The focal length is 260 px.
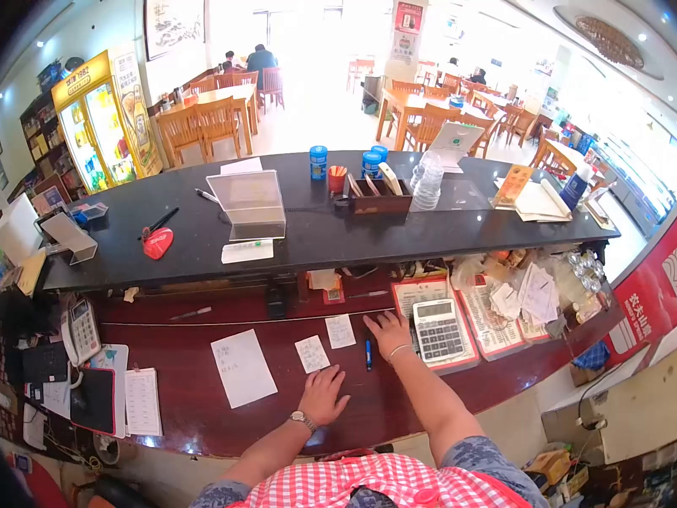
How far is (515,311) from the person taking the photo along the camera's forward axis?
2.118 feet

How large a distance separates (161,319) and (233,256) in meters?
0.41

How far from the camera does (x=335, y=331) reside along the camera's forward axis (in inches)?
26.14

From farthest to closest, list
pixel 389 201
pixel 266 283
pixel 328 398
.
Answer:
pixel 266 283, pixel 389 201, pixel 328 398

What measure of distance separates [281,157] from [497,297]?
0.82 metres

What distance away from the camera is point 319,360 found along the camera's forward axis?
61.0 cm

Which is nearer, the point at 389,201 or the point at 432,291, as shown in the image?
the point at 389,201

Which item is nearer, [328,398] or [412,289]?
[328,398]

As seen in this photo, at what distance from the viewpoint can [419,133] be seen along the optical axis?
2.53 m

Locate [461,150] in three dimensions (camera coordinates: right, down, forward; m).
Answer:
(0.411, -0.352, 0.760)

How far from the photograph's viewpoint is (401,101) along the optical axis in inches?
97.35

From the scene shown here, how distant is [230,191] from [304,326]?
15.45 inches

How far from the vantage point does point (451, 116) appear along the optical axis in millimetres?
2142

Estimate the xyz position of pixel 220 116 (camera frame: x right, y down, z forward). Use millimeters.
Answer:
(-1221, -1408, 2201)

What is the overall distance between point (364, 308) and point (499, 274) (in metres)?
0.50

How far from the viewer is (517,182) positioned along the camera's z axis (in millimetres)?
625

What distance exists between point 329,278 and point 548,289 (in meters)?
0.78

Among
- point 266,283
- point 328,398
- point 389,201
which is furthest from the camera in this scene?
point 266,283

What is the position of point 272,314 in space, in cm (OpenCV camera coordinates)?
(-18.0, 16.2, 68.0)

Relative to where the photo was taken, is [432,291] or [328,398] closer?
[328,398]

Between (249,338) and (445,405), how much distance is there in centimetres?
50.0

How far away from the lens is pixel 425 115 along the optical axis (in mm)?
2190

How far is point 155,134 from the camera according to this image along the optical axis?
2.10 meters
